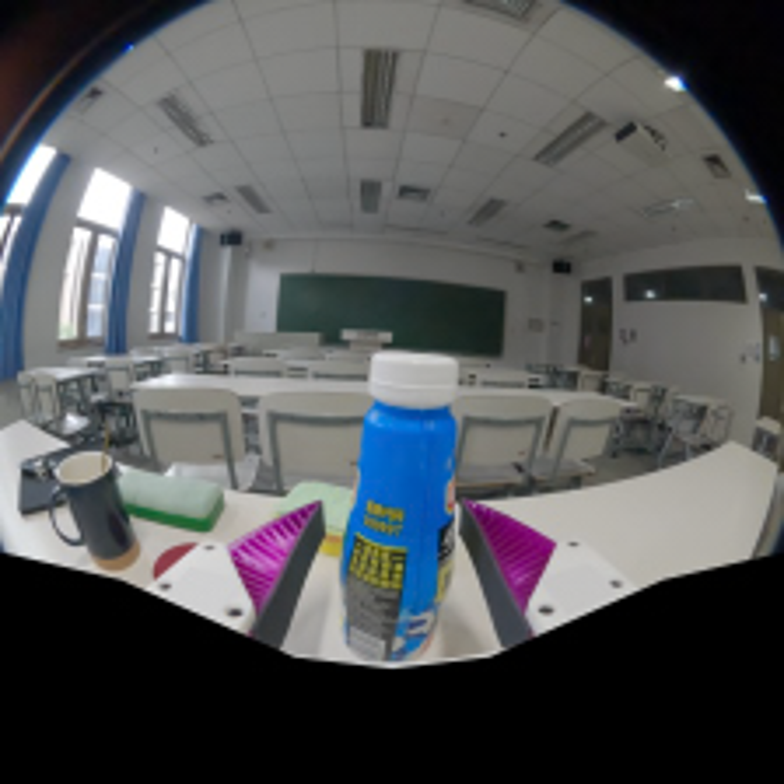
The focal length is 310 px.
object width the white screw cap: 2 cm.
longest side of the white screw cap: 3 cm.
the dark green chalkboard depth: 573 cm.
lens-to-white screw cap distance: 12 cm.
